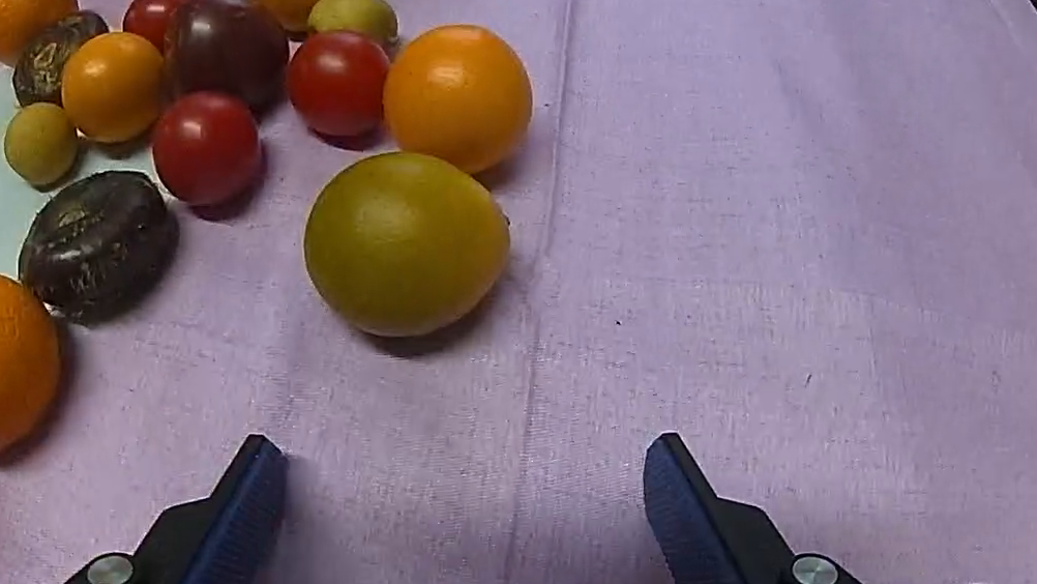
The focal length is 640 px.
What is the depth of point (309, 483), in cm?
12.0
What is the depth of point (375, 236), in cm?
11.8
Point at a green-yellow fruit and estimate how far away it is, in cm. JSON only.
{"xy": [402, 241], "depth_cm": 11.7}
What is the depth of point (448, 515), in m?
0.116
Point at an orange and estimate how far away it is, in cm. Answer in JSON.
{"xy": [460, 91], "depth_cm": 14.2}
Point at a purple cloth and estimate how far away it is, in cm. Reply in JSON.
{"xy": [833, 223], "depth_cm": 15.0}
